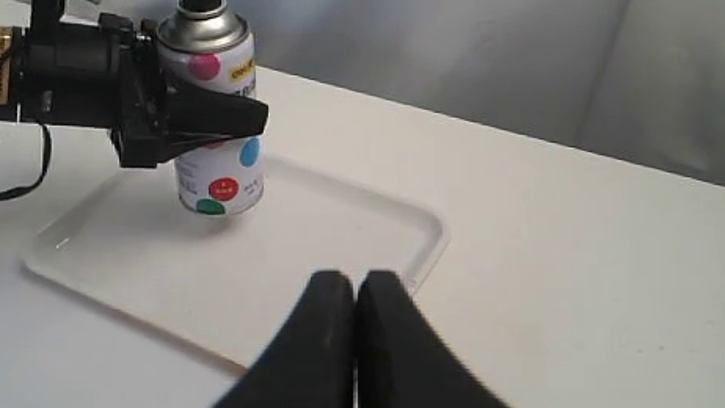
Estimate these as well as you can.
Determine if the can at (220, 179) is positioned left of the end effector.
yes
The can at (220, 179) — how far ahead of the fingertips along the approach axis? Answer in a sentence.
The gripper's remaining advance to be level with the can at (220, 179) is 14.4 inches.
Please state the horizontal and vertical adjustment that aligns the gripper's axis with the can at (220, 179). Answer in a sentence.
To line the gripper up with the can at (220, 179) in its own frame, it should move 3.1 inches left and 4.6 inches down.
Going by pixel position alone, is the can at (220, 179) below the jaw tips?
No.
